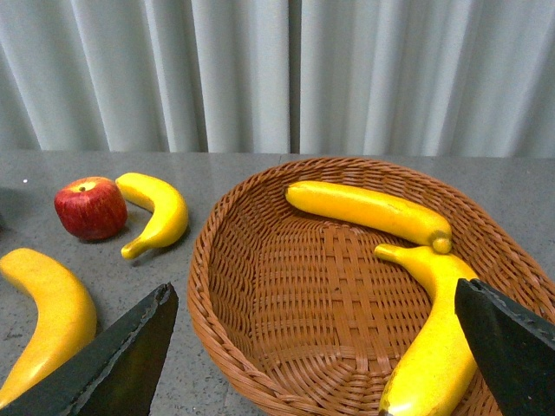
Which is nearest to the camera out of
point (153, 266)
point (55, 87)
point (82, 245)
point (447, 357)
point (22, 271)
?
point (447, 357)

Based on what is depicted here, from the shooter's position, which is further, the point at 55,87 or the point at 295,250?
the point at 55,87

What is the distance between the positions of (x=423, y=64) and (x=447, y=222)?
366 millimetres

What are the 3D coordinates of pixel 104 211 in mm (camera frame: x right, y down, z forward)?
(-188, 0, 373)

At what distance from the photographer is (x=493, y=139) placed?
61.6 centimetres

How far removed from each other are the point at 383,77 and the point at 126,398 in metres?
0.592

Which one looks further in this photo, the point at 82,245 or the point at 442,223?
the point at 82,245

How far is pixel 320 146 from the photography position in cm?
64.2

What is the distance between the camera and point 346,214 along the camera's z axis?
1.224 ft

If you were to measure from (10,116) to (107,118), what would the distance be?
0.688 ft

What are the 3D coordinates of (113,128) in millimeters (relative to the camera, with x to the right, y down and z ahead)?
(-305, -154, 634)

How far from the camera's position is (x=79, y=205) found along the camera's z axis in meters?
0.360

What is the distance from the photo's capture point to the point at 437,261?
295mm

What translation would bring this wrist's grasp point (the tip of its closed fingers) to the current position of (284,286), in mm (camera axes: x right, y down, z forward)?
(-2, 44, 208)

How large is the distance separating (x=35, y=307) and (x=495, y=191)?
1.871 feet

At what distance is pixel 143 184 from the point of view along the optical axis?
439 mm

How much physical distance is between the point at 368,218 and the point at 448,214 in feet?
0.254

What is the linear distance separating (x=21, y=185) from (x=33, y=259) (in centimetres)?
29.2

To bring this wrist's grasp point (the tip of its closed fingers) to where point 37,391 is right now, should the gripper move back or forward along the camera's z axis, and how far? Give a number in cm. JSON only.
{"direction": "back", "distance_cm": 3.8}

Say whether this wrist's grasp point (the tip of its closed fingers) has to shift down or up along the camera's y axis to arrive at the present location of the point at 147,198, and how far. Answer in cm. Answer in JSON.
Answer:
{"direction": "up", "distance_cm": 4.0}

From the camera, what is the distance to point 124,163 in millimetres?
599

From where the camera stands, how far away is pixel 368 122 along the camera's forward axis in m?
0.614

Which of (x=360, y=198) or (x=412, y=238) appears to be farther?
(x=360, y=198)

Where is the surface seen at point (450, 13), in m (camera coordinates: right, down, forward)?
(0.260, -0.300, 0.515)

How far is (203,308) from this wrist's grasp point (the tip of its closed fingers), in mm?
130

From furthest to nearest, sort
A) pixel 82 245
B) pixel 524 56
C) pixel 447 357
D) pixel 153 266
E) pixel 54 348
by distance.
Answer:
pixel 524 56 → pixel 82 245 → pixel 153 266 → pixel 54 348 → pixel 447 357

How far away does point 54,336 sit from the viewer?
0.760ft
